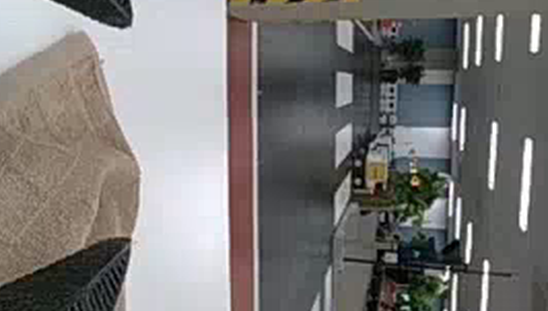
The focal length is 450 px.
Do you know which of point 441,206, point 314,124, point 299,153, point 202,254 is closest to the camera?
point 202,254

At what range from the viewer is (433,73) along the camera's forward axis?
870.8 cm

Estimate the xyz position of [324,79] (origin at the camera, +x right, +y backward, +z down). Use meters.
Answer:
(0.647, -5.621, -0.975)

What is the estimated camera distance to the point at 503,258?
6.938 metres

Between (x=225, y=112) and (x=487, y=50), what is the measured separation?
8.491 meters

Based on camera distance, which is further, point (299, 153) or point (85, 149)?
point (299, 153)

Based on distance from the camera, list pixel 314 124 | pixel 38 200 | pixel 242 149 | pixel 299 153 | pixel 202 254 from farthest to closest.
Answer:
pixel 314 124
pixel 299 153
pixel 242 149
pixel 202 254
pixel 38 200

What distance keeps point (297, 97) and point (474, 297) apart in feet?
21.872

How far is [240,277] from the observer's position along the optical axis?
2983 millimetres

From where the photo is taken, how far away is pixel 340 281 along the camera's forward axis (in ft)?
22.952

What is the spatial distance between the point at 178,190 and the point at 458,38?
935.1cm

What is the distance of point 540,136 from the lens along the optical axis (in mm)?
5365

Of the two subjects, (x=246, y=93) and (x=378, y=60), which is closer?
(x=246, y=93)

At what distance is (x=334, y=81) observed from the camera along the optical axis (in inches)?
249.81

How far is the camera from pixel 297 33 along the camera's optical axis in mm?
4220

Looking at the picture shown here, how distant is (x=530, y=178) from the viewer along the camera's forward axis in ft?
18.684

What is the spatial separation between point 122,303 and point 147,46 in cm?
22.6

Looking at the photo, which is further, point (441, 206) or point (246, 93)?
point (441, 206)

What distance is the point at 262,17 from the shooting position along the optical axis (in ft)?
8.799

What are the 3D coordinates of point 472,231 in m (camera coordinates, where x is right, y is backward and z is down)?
(3.732, -8.197, 1.430)

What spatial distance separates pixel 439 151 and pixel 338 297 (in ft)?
12.257

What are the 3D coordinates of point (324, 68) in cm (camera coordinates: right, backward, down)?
(64.4, -559.5, -110.2)

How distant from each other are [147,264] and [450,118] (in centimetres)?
902.7
